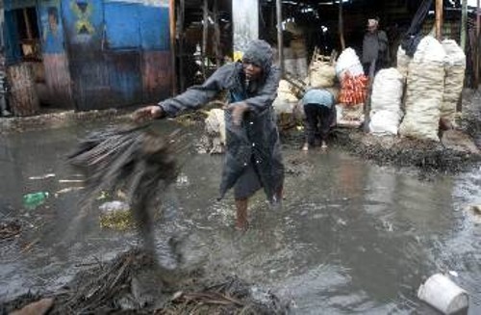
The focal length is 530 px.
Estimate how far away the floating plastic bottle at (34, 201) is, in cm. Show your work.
Edges: (23, 200), (48, 196)
True size: about 29.5 cm
Size in pixels = sqrt((48 - 23)^2 + (200 - 196)^2) = 25 px
Depth = focal length * true size / size in pixels = 530 * 29.5 / 25 = 625.4 cm
